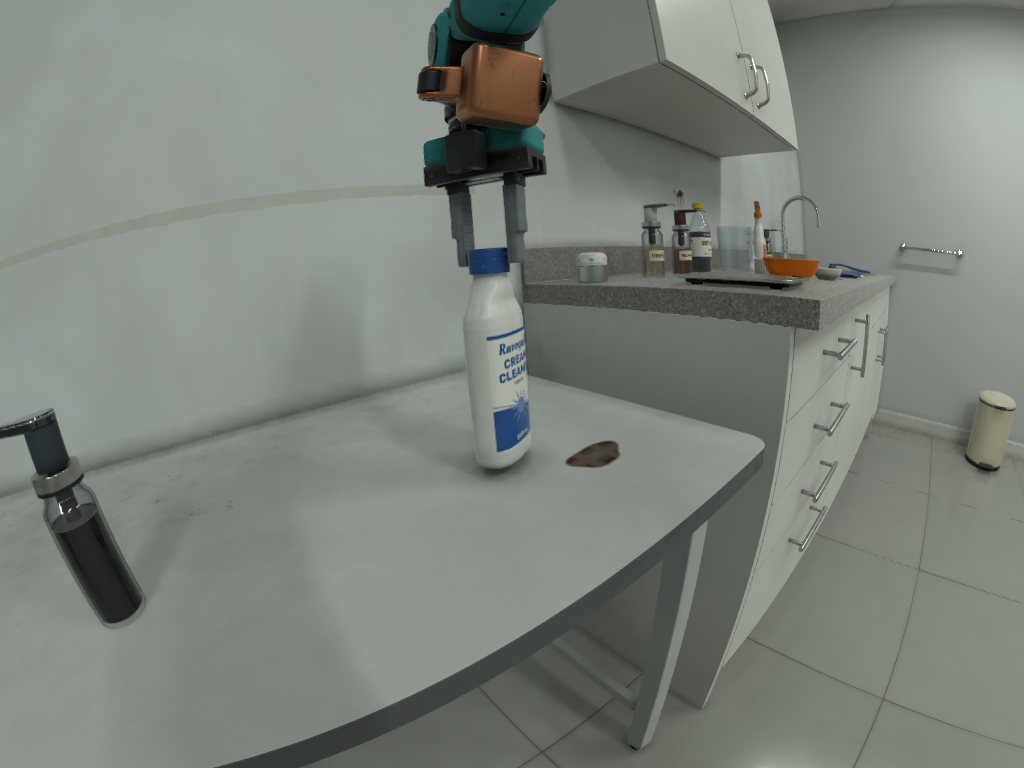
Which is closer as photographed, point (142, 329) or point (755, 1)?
point (142, 329)

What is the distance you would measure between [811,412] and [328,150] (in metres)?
0.97

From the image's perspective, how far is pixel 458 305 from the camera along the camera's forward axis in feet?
2.77

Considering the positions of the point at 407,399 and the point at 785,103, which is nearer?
the point at 407,399

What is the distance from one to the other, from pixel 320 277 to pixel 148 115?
440 mm

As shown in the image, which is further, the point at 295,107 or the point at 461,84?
the point at 295,107

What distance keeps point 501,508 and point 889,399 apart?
2.75 metres

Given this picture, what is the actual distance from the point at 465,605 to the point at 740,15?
1.52 m

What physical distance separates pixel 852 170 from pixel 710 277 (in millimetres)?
2267

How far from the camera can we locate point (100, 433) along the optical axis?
468 millimetres

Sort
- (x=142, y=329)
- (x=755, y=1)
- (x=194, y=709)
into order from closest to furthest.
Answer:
(x=194, y=709) < (x=142, y=329) < (x=755, y=1)

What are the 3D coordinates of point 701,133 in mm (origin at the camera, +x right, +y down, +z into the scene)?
(592, -783, 1093)

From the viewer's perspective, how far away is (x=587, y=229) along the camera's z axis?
1018 millimetres

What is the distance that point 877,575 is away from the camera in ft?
3.12

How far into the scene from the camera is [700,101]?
2.708ft

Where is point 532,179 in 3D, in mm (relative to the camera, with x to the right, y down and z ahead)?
(46, -460, 892)

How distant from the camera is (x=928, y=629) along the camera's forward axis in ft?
2.20

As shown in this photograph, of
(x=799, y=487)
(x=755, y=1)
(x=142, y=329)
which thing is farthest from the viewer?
(x=755, y=1)

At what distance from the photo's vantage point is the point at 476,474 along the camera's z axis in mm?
443

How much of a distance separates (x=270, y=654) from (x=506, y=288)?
358 millimetres

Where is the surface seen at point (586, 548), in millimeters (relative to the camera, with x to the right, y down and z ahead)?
(57, 126, 310)

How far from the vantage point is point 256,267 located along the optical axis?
59.9 centimetres

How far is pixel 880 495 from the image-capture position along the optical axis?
1.34 meters
